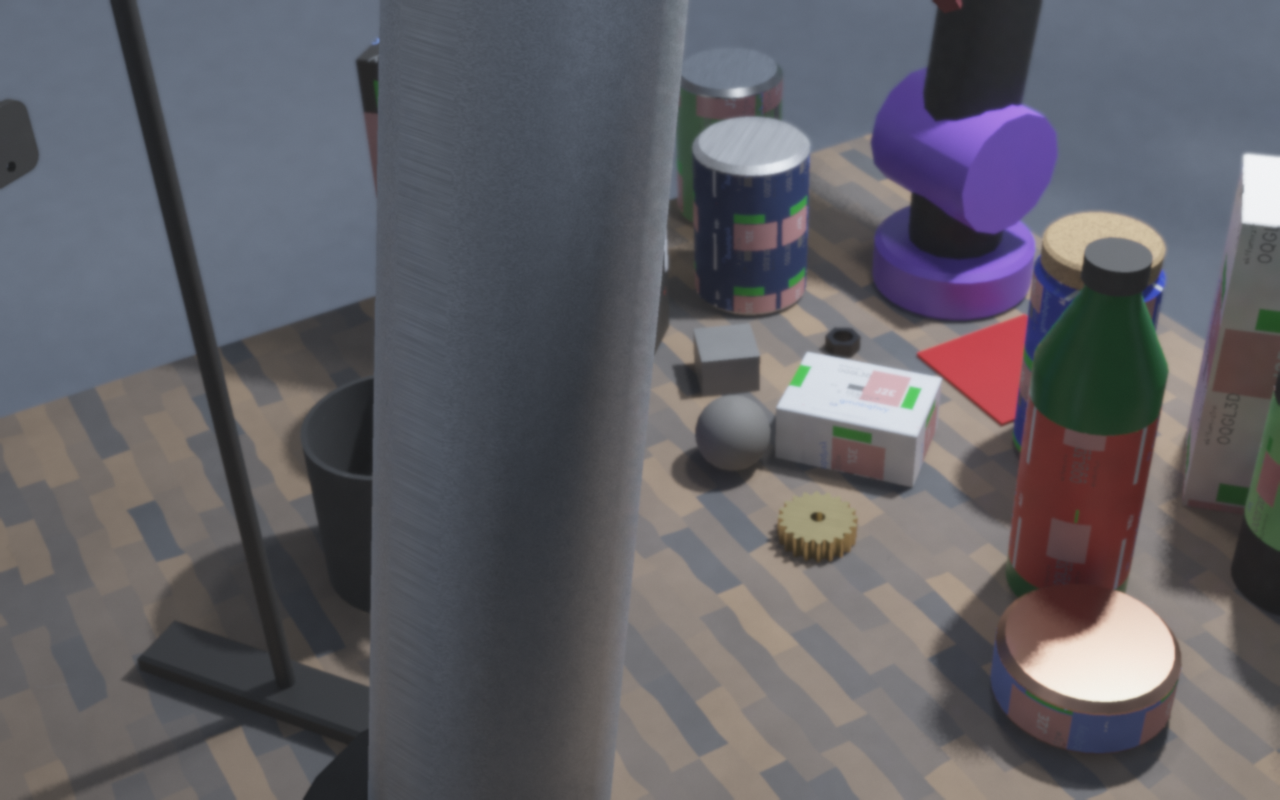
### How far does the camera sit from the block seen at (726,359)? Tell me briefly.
It's 965 millimetres away.

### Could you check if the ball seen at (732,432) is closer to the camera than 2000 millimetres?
yes

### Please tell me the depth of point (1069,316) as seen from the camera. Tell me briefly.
Close to 742 millimetres.

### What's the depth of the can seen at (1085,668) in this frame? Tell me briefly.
About 740 millimetres.

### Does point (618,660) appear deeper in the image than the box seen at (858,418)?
no

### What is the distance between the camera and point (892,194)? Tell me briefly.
It's 1170 millimetres away.

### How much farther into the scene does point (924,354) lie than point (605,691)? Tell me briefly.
Roughly 529 millimetres farther from the camera.

